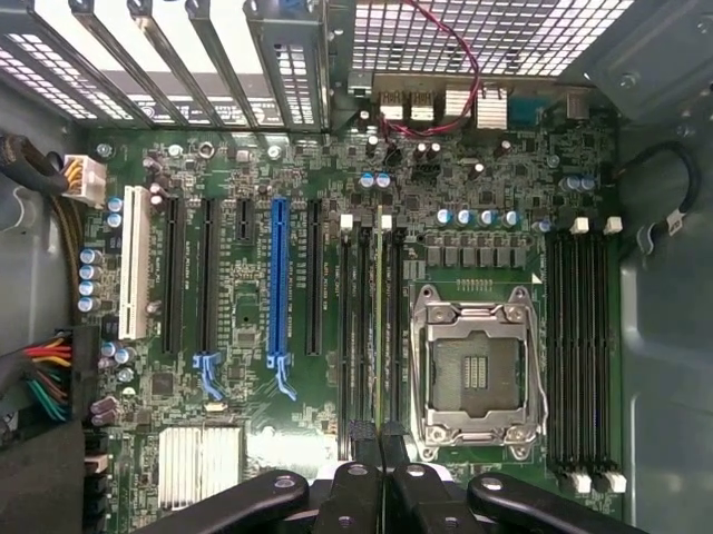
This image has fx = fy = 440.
Operator: If I'm looking through this camera, how far away is the processor socket located at (476, 373) (centimetres)? Digits only.
Robot: 25.7
Operator: distance from camera to the spot at pixel (156, 308) (centimetres)? Digits only.
Robot: 24.8
Operator: What's the distance from my viewpoint to the spot at pixel (195, 65) (centimetres)? Digits only.
Robot: 18.9
Operator: Where along the depth axis is the spot at pixel (363, 236), counting from the camera (centimetres)? Digits only.
Robot: 25.5
Operator: Give me the direct distance from the spot at pixel (195, 65) to the processor socket located at (476, 373). [centimetres] Digits only.
Robot: 21.6
Operator: How far does the camera sit from the spot at pixel (111, 348) (centimetres)? Digits only.
Robot: 24.6
